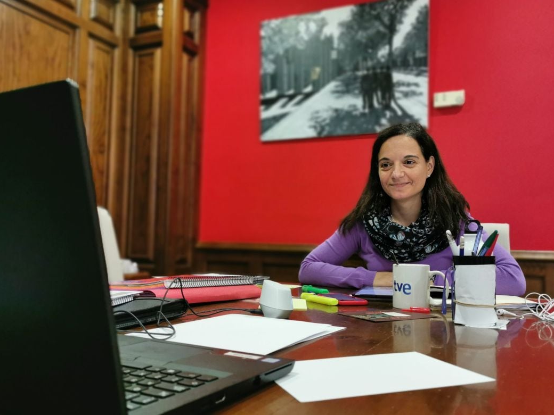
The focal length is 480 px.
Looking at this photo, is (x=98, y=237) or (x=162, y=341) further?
(x=162, y=341)

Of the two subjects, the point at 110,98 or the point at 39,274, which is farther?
the point at 110,98

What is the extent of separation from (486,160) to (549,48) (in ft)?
2.19

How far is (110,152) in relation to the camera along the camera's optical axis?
3184mm

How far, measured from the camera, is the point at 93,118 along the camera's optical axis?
3.04 metres

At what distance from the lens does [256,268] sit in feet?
10.4

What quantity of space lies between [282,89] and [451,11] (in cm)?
112

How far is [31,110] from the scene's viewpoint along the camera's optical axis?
0.35m

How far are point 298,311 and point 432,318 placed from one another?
0.91ft

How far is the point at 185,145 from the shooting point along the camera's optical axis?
3326mm

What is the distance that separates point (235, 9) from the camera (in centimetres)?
337

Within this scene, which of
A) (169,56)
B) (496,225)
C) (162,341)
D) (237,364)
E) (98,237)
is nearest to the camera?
(98,237)

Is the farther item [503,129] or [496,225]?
[503,129]

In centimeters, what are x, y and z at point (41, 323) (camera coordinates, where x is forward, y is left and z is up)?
(37, 18, -9)

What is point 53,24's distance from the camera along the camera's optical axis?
276 centimetres

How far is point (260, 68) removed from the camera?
3.27 m

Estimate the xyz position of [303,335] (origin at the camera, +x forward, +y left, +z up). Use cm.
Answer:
(74, -4, -20)

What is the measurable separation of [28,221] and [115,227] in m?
2.99

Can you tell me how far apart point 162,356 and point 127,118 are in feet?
9.79

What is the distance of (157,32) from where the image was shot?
3.22 m

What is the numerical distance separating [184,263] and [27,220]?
3030 millimetres

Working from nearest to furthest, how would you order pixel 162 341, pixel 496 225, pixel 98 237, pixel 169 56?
pixel 98 237
pixel 162 341
pixel 496 225
pixel 169 56

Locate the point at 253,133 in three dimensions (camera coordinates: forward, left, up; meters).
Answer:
(3.27, 0.16, 0.50)
